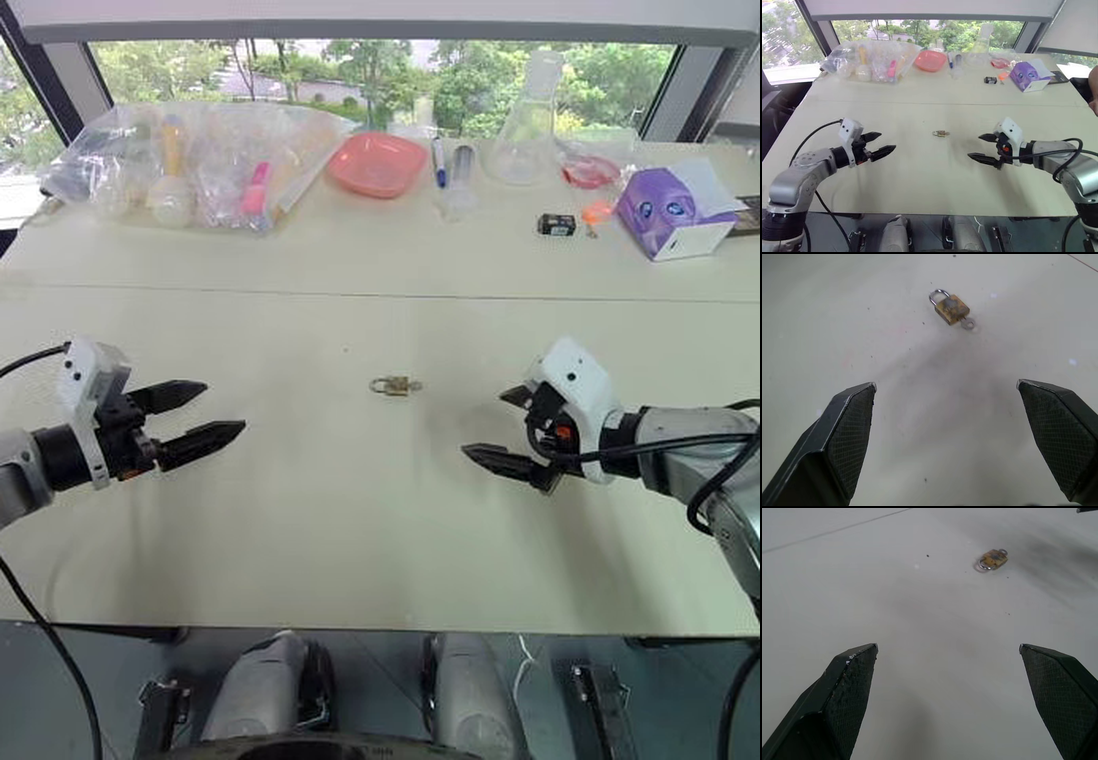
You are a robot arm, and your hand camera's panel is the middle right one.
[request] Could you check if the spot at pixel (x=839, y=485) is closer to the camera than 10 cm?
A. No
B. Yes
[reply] B.
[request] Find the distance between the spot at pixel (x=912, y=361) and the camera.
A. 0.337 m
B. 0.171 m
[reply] B.
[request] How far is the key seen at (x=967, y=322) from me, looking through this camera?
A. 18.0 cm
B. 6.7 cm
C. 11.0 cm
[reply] A.
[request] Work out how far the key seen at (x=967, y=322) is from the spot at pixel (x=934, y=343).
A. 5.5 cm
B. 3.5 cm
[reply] B.
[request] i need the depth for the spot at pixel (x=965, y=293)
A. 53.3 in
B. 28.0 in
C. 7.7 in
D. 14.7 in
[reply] C.
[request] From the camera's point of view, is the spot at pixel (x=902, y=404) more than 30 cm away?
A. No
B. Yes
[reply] A.
